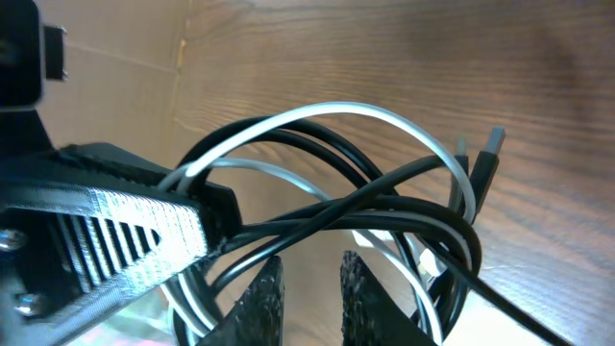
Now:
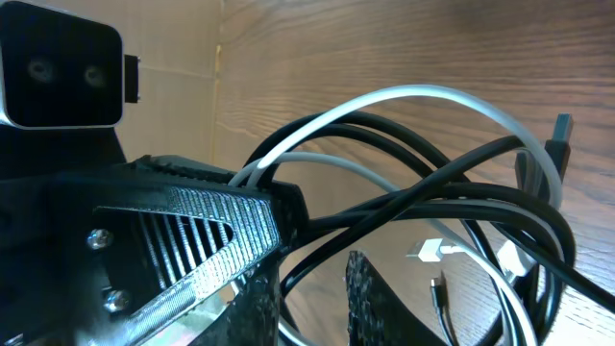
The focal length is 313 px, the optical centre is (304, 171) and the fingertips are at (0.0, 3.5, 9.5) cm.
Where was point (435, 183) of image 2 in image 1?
[367, 194]
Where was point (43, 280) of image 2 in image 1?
out of view
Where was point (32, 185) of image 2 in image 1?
out of view
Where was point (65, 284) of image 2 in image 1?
out of view
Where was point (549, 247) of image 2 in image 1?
[460, 257]
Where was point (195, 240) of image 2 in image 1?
[120, 244]
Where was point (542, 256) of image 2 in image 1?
[454, 265]
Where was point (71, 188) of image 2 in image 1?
out of view
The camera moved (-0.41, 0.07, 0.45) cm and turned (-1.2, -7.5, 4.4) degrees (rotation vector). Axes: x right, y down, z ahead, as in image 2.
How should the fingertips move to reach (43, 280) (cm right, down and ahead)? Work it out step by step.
Match in image 1: out of view, so can't triangulate
Depth ~ 10.2 cm
Right of the camera = (x - centre x) * depth / focal length = (43 - 304) * 10.2 / 313 = -8.5 cm
Down from the camera = (y - centre y) * depth / focal length = (280 - 171) * 10.2 / 313 = 3.6 cm
From the fingertips = (right, down, depth) - fingertips = (-8.5, 3.6, 10.2) - (0.0, 3.5, 9.5) = (-8.5, 0.1, 0.7) cm
If I closed now, would that point be between the fingertips? no
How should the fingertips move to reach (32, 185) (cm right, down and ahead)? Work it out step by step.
Match in image 1: out of view, so can't triangulate
Depth ~ 9.8 cm
Right of the camera = (x - centre x) * depth / focal length = (32 - 304) * 9.8 / 313 = -8.5 cm
Down from the camera = (y - centre y) * depth / focal length = (185 - 171) * 9.8 / 313 = 0.4 cm
From the fingertips = (right, down, depth) - fingertips = (-8.5, 0.4, 9.8) - (0.0, 3.5, 9.5) = (-8.5, -3.1, 0.3) cm
If I closed now, would that point be between the fingertips? no
